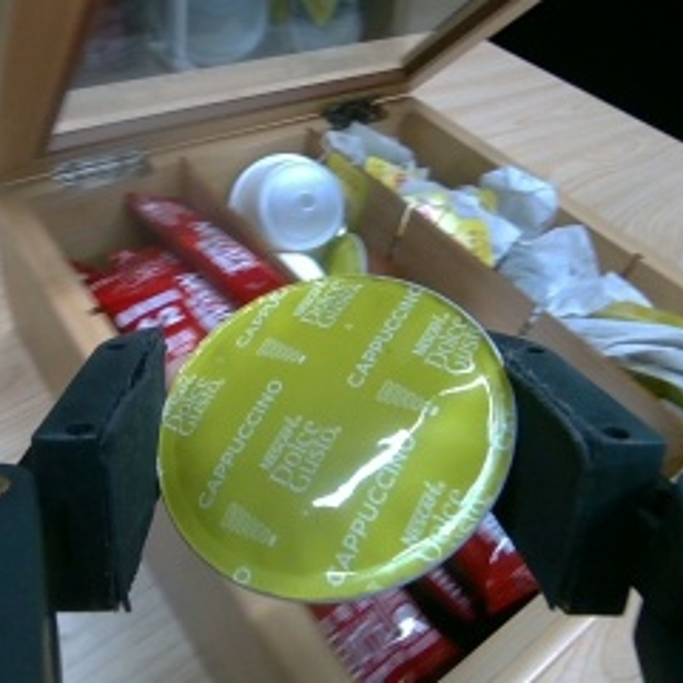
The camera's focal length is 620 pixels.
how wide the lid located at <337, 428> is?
1.8 in
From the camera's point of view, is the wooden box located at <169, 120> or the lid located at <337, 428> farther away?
The wooden box
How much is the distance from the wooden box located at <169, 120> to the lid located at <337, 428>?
7.8 in
